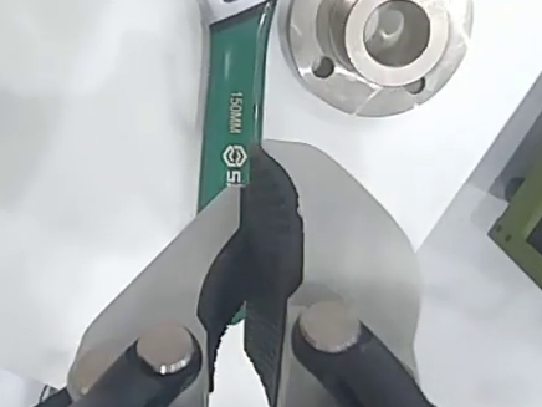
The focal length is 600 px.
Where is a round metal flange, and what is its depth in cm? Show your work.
Pixel: (379, 9)
Endpoints: (286, 21), (471, 21)
Apparent span = 471 - 286 = 185 px
True span ≈ 5.7 cm
Depth = focal length · true span / apparent span = 600 · 5.7 / 185 = 18.5 cm
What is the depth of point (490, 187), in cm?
90.1
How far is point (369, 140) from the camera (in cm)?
20.0
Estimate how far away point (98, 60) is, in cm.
18.8
